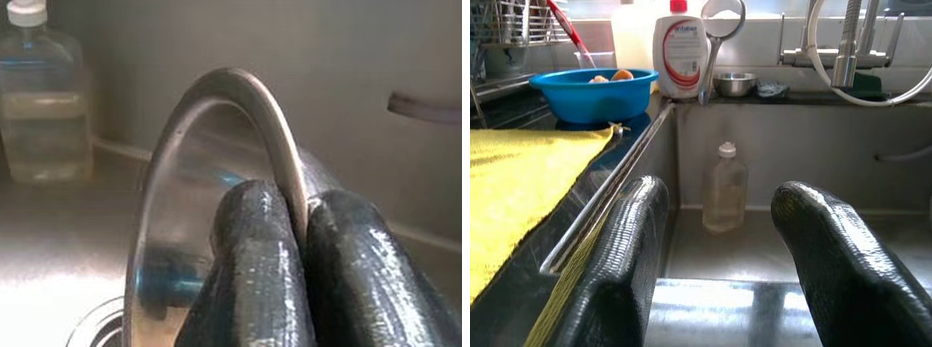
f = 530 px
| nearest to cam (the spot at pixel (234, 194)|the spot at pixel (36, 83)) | The spot at pixel (234, 194). |
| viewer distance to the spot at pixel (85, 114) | 472 mm. |
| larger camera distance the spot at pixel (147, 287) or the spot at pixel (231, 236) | The spot at pixel (147, 287). |
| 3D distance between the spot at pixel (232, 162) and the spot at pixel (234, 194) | 73 mm. |
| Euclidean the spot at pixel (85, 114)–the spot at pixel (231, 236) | 424 mm. |
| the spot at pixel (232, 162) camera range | 161 mm. |
